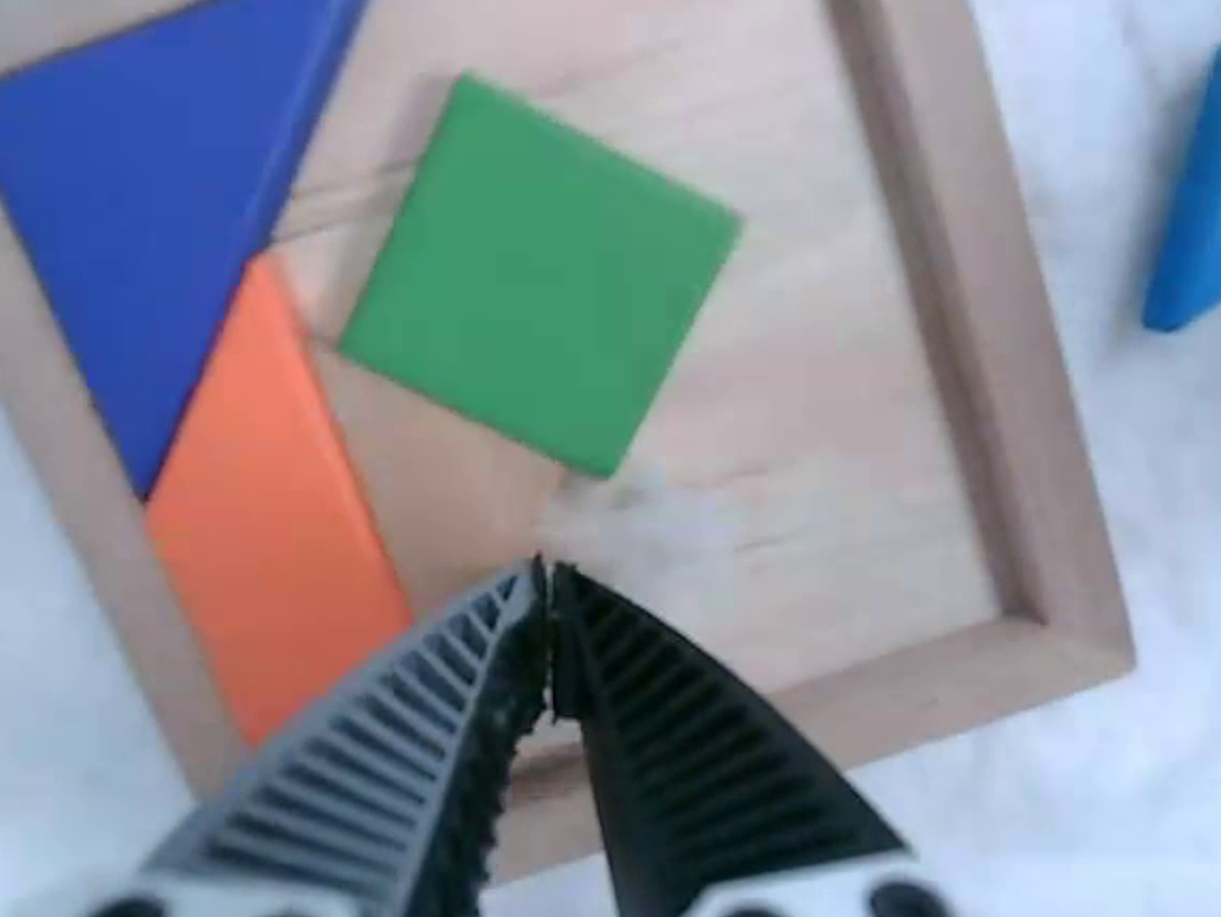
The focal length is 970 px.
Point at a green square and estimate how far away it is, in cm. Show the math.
Pixel: (539, 273)
Endpoints: (397, 209), (678, 348)
Span in pixels = √((678 − 397)² + (348 − 209)²) = 313 px
Physical span ≈ 3.8 cm
Distance from the camera = focal length × physical span ÷ span in pixels = 970 × 3.8 ÷ 313 = 11.8 cm
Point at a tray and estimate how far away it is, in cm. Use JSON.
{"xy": [941, 228], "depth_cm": 11.6}
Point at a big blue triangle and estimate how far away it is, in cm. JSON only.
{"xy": [152, 167], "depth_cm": 11.4}
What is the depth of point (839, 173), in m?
0.119
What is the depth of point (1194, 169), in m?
0.118
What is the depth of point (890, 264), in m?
0.121
